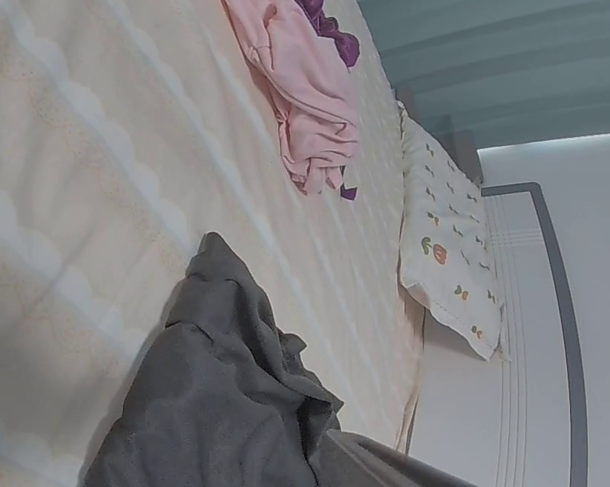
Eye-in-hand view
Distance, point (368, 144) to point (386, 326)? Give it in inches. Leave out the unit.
13.7
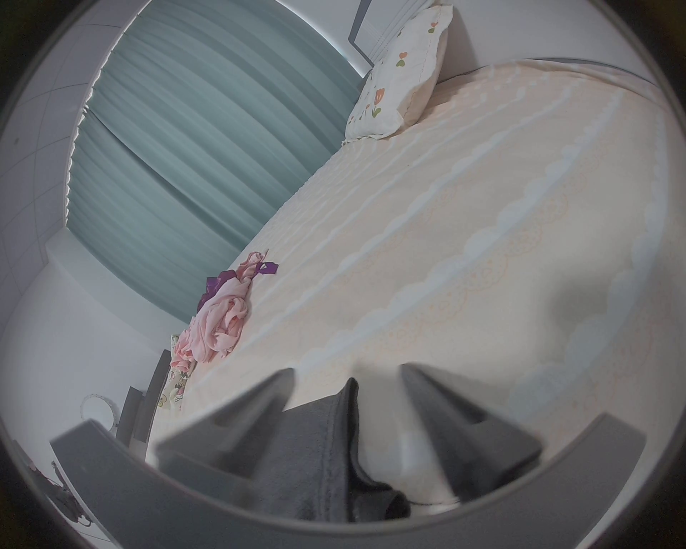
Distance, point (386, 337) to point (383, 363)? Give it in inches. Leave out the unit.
0.6
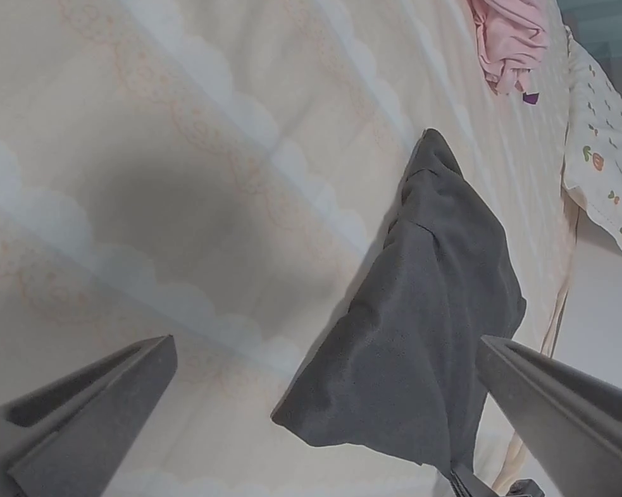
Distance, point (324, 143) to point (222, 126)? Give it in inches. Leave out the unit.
2.2
